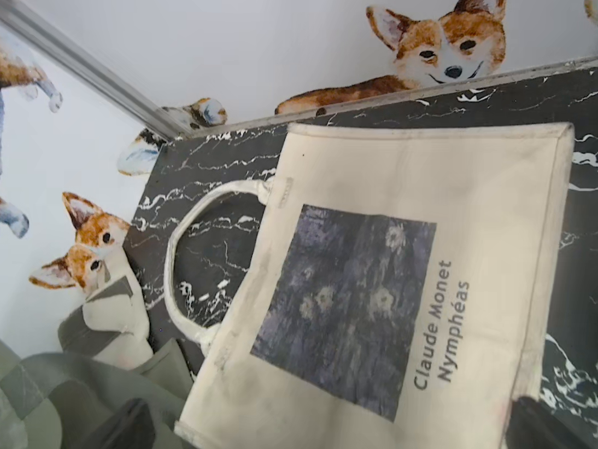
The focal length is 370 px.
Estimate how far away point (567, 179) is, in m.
0.317
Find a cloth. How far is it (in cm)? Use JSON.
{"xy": [360, 380], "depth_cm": 33.5}
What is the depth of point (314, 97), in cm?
56.0
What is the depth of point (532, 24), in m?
0.388
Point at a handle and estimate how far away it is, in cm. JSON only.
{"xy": [196, 333], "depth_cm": 43.0}
